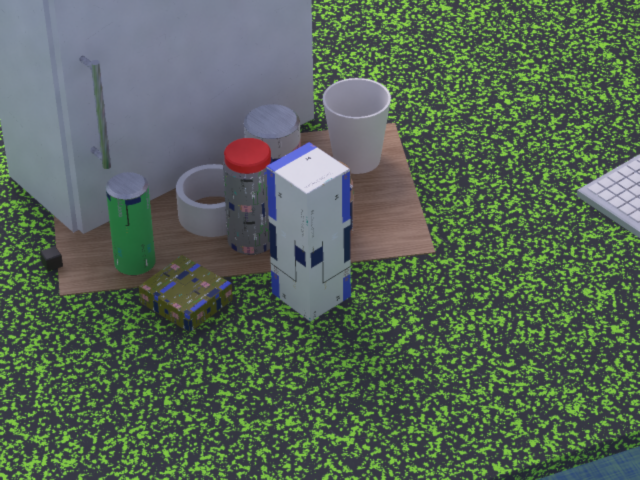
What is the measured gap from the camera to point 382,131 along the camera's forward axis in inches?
99.82

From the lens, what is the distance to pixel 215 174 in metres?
2.512

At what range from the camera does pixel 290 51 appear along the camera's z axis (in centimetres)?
255.8

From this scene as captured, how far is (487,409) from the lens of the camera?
222.6 cm

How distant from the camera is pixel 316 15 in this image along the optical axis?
2.870m

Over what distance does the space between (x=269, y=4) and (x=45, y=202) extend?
399 mm

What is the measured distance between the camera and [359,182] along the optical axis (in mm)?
2554

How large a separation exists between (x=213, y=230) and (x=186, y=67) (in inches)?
8.47

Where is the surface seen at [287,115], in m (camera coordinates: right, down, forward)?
(-0.043, -0.165, 2.489)

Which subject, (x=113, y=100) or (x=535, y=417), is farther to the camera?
(x=113, y=100)

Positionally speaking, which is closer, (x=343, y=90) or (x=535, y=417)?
(x=535, y=417)

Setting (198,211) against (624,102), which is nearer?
(198,211)

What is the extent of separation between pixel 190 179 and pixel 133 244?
0.537ft

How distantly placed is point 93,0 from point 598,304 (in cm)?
73.0

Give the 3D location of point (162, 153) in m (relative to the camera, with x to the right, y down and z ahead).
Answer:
(-0.209, -0.115, 2.496)

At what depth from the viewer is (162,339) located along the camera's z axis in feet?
7.636

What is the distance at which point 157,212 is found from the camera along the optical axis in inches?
98.91

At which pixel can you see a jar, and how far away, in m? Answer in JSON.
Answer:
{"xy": [247, 195], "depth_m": 2.371}

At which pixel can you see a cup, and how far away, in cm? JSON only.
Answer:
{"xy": [357, 122], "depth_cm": 249.6}
